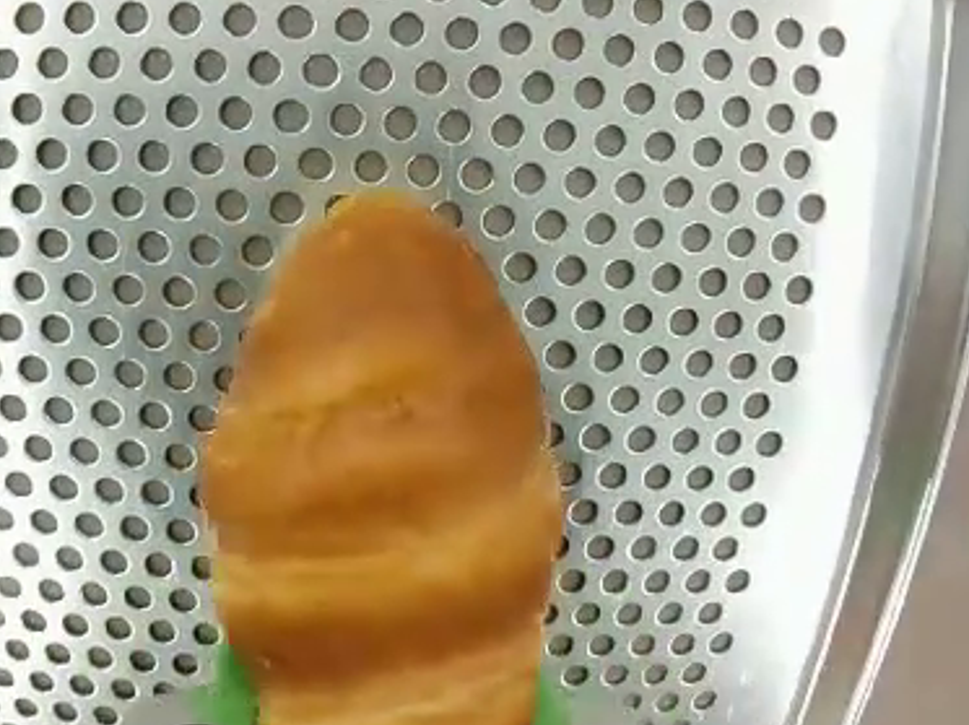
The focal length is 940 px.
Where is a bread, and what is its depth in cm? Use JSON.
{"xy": [377, 463], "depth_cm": 10.2}
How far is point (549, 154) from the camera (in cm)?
14.0
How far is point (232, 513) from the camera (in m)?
0.11
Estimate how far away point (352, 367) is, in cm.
10.5
